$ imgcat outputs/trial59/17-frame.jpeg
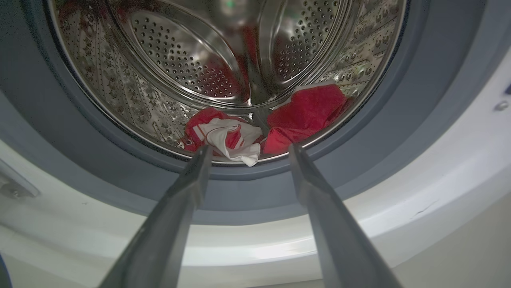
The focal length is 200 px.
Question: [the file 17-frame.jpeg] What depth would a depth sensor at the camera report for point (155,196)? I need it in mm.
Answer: 202

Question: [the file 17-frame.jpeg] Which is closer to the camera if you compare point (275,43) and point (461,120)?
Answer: point (461,120)

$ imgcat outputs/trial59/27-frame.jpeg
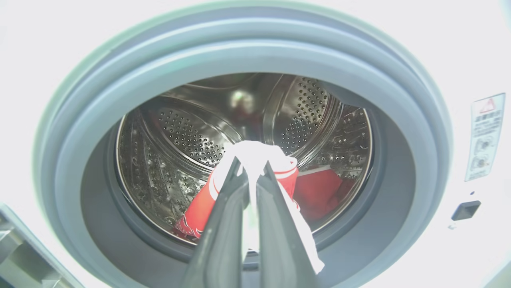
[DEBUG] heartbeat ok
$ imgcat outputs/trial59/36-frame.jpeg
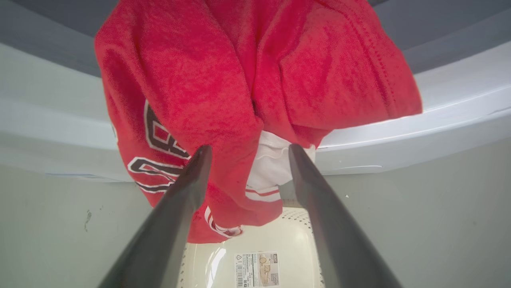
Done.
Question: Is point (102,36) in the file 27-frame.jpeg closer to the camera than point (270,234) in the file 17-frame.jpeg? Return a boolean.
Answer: true

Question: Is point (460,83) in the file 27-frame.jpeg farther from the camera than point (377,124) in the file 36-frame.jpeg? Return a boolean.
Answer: false

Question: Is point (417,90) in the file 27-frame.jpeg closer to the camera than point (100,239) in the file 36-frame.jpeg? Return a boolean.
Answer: true

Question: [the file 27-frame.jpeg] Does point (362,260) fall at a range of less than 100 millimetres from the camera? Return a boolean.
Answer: false

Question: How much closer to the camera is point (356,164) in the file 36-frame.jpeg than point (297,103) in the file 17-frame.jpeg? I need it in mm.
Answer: 70

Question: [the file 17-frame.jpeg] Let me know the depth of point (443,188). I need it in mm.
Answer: 201

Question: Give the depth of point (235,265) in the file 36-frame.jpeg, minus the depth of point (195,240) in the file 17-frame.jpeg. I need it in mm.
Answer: 113

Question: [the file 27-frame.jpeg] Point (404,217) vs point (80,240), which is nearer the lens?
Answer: point (80,240)

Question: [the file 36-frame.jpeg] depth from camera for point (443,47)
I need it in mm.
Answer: 112

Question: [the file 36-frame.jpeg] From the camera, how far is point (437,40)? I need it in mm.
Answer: 113

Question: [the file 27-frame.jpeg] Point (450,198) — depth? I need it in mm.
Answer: 162

